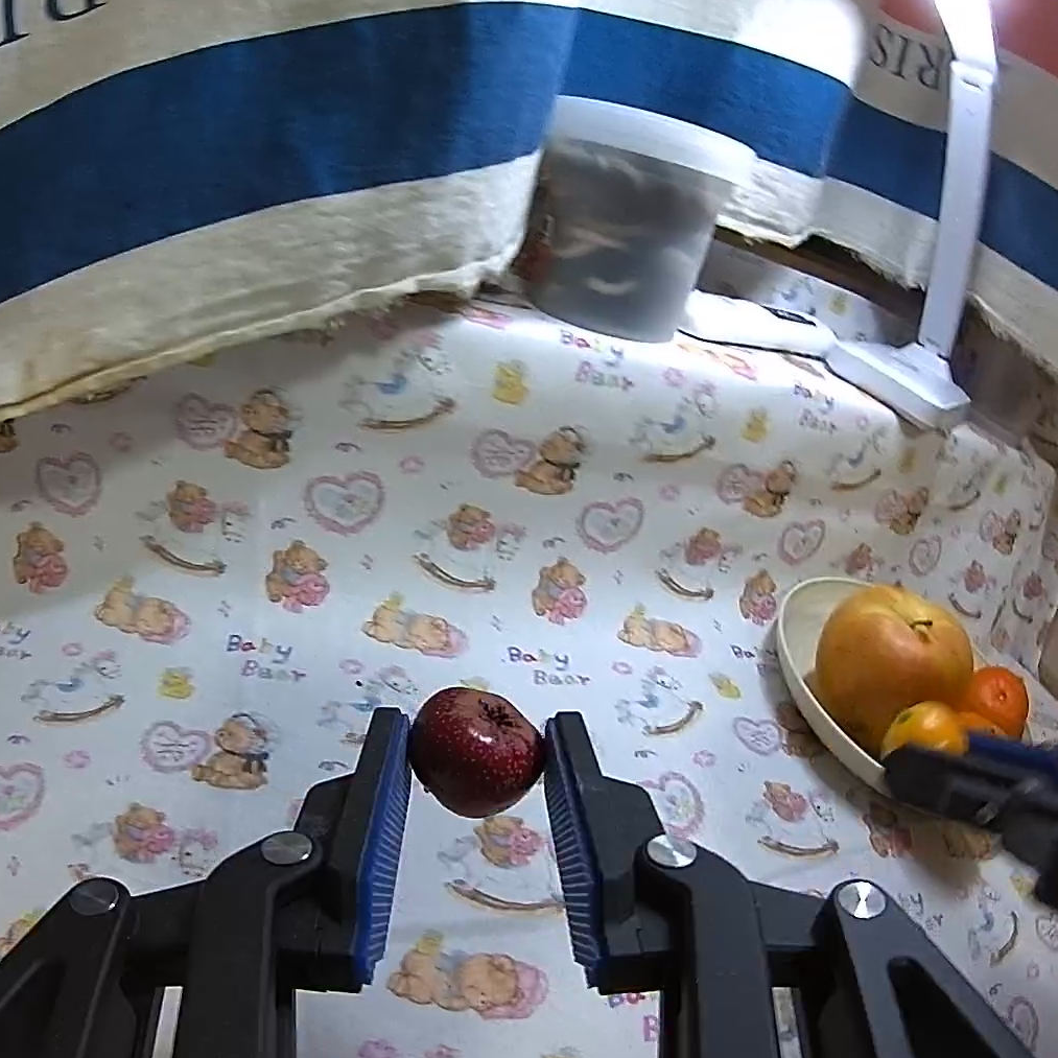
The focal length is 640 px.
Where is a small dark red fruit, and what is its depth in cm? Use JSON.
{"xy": [475, 753], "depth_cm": 11.2}
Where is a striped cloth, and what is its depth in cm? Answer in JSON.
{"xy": [23, 126], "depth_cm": 13.7}
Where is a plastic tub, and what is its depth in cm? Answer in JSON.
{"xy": [632, 188], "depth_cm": 23.6}
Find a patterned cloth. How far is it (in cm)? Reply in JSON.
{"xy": [5, 664], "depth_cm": 23.2}
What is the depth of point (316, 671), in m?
0.275
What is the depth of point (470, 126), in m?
0.182
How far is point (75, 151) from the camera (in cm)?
14.9
